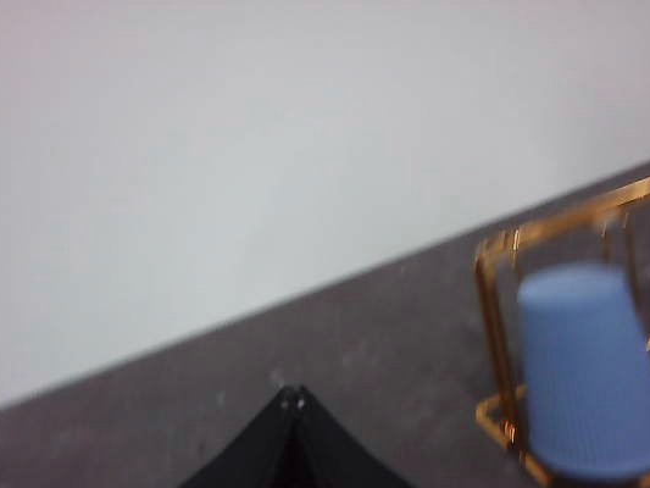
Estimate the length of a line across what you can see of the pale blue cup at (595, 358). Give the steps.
Actual size ≈ 12.7 cm
Edges: (588, 263), (604, 480)
Size in pixels = √((604 − 588)² + (480 − 263)²) = 218 px
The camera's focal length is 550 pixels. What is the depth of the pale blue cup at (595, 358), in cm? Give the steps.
Distance = focal length × actual size ÷ size in pixels = 550 × 12.7 ÷ 218 = 32.0 cm
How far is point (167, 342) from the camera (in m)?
0.800
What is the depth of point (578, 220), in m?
0.343
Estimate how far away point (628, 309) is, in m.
0.309
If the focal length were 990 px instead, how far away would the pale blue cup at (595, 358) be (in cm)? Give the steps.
Distance = focal length × actual size ÷ size in pixels = 990 × 12.7 ÷ 218 = 57.7 cm
